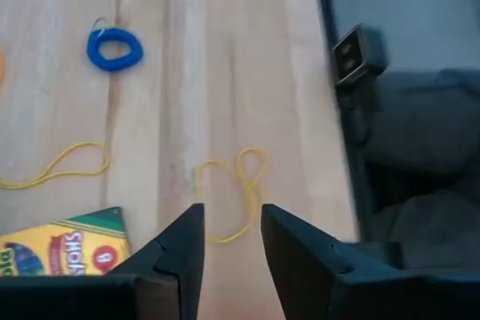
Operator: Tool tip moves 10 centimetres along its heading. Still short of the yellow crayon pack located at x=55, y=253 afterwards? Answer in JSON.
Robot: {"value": false}
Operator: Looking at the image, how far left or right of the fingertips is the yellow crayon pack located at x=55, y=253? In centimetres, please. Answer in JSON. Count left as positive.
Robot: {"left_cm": 11.9}
